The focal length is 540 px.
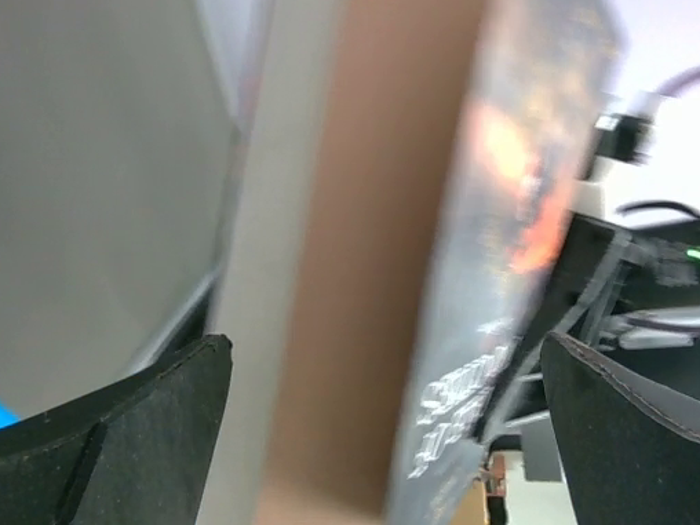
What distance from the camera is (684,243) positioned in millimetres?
305

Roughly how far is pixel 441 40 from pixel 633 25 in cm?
60.9

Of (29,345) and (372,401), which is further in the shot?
(29,345)

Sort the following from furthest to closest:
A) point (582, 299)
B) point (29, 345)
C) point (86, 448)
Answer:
point (29, 345) → point (582, 299) → point (86, 448)

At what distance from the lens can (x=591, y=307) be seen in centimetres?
27.3

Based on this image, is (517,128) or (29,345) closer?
(517,128)

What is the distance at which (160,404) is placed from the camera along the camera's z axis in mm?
107

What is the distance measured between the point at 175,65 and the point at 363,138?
1.606 ft

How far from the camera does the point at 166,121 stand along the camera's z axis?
21.83 inches

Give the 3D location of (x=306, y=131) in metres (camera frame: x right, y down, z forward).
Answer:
(-0.013, -0.039, 0.164)

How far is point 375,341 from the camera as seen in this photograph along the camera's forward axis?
17.9cm

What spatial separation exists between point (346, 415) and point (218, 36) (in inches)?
24.96

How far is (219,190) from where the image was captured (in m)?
0.651

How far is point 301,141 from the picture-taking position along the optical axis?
0.541 ft

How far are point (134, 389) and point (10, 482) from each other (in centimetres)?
3.7

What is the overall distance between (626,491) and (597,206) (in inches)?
8.57

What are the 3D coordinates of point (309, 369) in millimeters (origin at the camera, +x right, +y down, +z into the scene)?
(-13, 36, 181)

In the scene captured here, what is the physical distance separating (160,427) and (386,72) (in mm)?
113

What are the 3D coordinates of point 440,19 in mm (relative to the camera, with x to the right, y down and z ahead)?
(26, -69, 154)

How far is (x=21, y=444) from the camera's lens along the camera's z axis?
0.251 ft

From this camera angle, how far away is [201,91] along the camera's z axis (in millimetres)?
629

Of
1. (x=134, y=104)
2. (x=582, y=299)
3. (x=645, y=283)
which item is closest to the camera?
(x=582, y=299)
